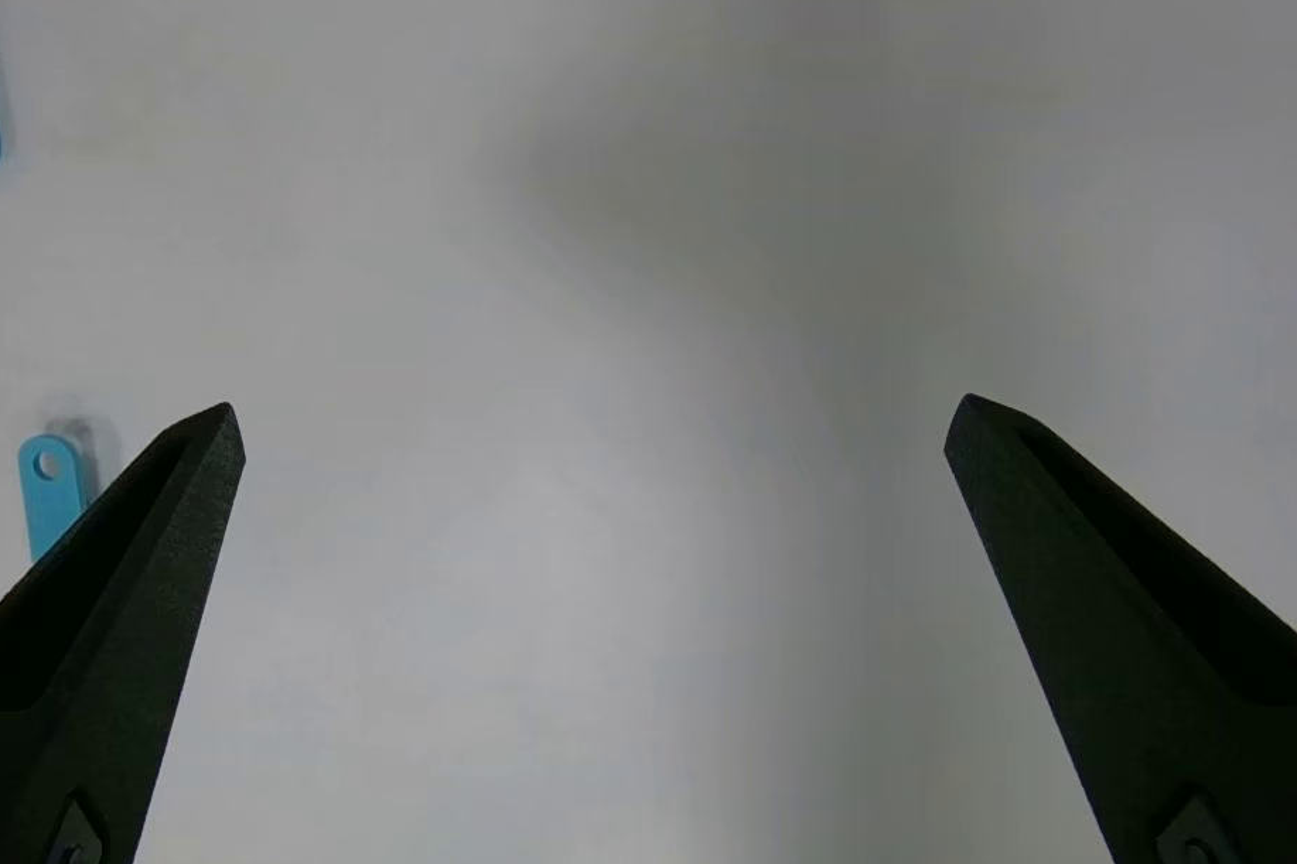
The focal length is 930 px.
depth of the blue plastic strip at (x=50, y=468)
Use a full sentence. The photo places the blue plastic strip at (x=50, y=468) at a depth of 11.9 inches.
